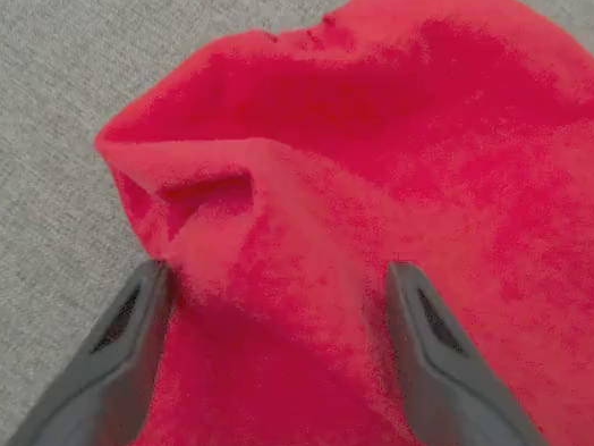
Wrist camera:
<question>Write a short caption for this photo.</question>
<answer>Gripper over rumpled red fabric</answer>
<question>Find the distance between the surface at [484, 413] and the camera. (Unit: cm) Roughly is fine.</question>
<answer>8 centimeters</answer>
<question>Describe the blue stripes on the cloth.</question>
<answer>The cloth has no blue stripes; it is a plain pinkish red.</answer>
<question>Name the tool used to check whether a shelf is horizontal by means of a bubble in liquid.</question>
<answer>A spirit level</answer>
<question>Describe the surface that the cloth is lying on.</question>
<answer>It is a flat, speckled grey surface that looks like carpet or woven fabric.</answer>
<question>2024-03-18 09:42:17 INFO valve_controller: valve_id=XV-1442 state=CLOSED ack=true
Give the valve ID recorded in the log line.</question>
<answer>XV-1442</answer>
